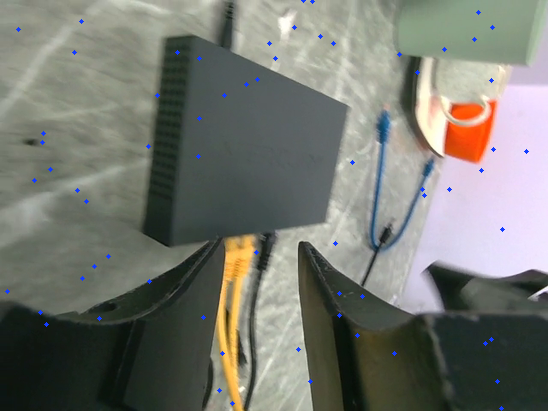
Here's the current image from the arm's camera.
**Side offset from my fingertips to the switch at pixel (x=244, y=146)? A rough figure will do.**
left 0.01m

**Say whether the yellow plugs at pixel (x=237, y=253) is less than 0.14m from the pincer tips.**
yes

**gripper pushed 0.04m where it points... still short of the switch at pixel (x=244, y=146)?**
yes

